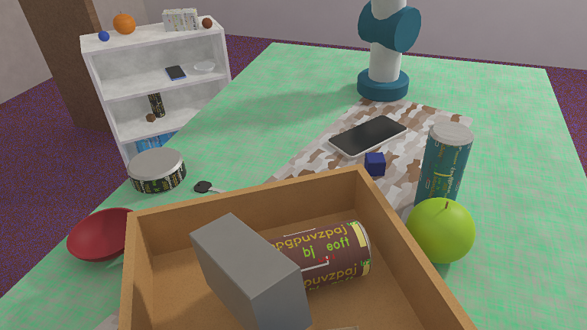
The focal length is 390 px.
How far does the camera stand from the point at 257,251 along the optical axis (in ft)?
1.122

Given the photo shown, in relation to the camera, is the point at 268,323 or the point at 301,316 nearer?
the point at 268,323

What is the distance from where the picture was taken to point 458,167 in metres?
0.472

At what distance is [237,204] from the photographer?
19.22 inches

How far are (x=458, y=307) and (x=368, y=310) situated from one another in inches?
4.29

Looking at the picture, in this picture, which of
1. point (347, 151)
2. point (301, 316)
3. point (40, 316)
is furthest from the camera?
point (347, 151)

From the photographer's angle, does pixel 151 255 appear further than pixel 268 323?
Yes

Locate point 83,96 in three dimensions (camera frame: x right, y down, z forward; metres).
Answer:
(-1.270, -0.414, 2.386)

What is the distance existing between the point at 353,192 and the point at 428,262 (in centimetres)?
16.8

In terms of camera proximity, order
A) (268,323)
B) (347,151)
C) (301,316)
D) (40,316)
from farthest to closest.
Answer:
(347,151)
(40,316)
(301,316)
(268,323)

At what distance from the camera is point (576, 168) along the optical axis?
2.002 ft

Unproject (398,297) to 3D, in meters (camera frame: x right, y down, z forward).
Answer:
(0.120, 0.152, 0.437)

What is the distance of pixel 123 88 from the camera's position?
1642mm

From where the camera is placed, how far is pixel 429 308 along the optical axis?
38.6 centimetres

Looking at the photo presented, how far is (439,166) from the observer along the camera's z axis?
47.5cm

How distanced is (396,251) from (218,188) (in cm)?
29.7

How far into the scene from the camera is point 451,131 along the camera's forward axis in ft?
1.537

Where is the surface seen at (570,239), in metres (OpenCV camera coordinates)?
(0.364, 0.098, 0.496)

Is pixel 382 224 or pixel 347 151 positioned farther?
pixel 347 151

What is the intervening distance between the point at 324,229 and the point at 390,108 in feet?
1.402

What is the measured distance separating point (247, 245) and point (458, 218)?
247 millimetres

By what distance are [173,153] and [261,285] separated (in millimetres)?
380

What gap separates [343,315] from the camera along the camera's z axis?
42.3 centimetres
